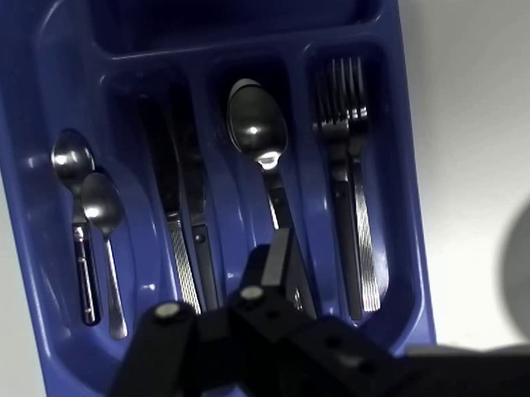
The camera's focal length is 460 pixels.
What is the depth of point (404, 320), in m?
0.355
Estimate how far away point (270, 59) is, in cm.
31.8
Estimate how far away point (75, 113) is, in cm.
35.3
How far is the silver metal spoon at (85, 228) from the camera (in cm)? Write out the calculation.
Real size ≈ 12.8 cm
Edge pixels: (66, 129), (98, 293)
Apparent size = √((98 − 66)² + (293 − 129)²) = 167 px
Distance from the camera = focal length × real size ÷ apparent size = 460 × 12.8 ÷ 167 = 35.3 cm
